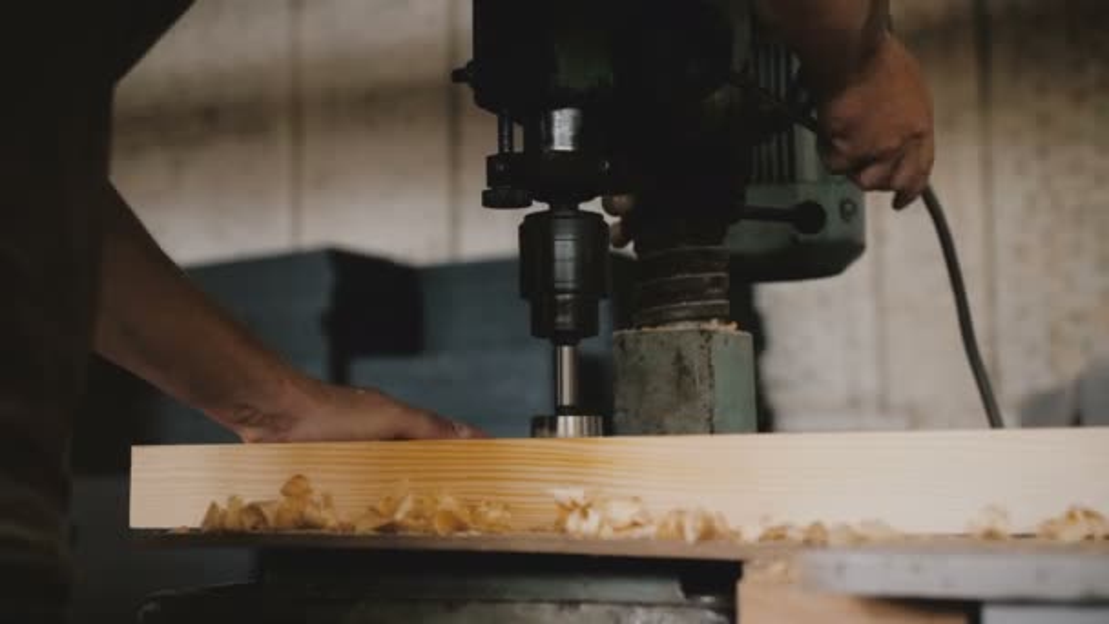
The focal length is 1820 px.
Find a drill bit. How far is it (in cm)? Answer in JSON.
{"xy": [566, 376], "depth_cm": 167.6}
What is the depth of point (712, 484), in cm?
155.9
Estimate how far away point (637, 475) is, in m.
1.58
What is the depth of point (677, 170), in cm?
176.3
